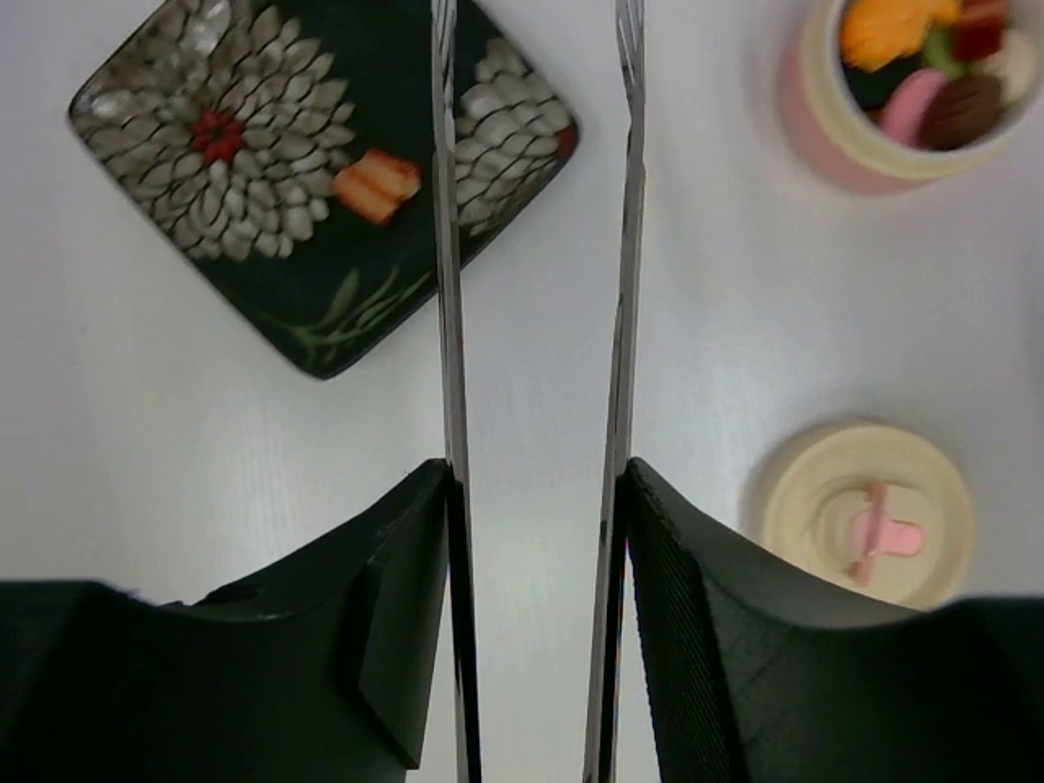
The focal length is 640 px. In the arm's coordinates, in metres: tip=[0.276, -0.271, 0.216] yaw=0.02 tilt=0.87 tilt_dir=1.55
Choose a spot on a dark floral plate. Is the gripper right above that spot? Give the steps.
Dark floral plate: at (263, 126)
Going straight down, the gripper lands at: (520, 426)
Gap right in the image ≈ -0.134 m
Gap up in the image ≈ 0.159 m
Image right, in the arm's axes = (cos(yaw), sin(yaw)) = (cos(0.02), sin(0.02)) = (1.000, 0.020)
Image up, in the arm's axes = (-sin(yaw), cos(yaw)) = (-0.020, 1.000)
Move = gap right * image right + gap up * image up = -0.134 * (1.000, 0.020) + 0.159 * (-0.020, 1.000) = (-0.137, 0.156) m
New position = tip + move = (0.276, -0.271) + (-0.137, 0.156) = (0.139, -0.115) m
Length of the move = sqrt((-0.137)^2 + 0.156^2) = 0.208 m
Lined up (within 0.02 m)? 0.208 >= 0.02, so no
